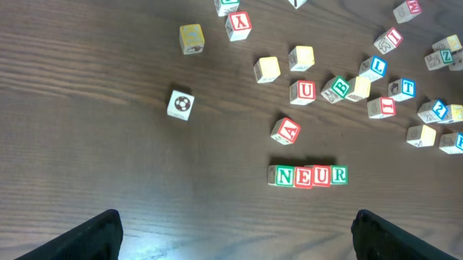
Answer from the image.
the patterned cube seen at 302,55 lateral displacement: 4 in right
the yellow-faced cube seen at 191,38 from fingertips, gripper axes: 2 in left / 2 in up / 12 in forward
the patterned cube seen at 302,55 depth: 16 in
